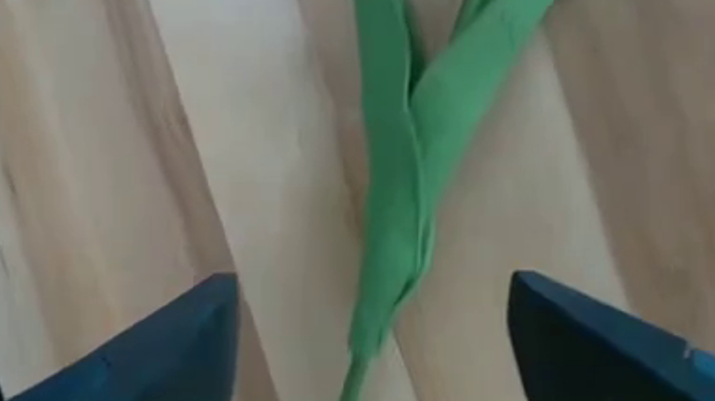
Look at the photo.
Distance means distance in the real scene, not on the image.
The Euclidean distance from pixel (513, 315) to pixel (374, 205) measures 1.7 inches.
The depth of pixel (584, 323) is 3.3 inches.
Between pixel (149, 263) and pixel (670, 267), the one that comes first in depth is pixel (670, 267).
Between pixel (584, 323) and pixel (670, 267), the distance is 2.4 inches.
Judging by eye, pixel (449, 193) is 5.6 inches from the camera.
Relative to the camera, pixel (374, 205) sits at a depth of 5.4 inches.
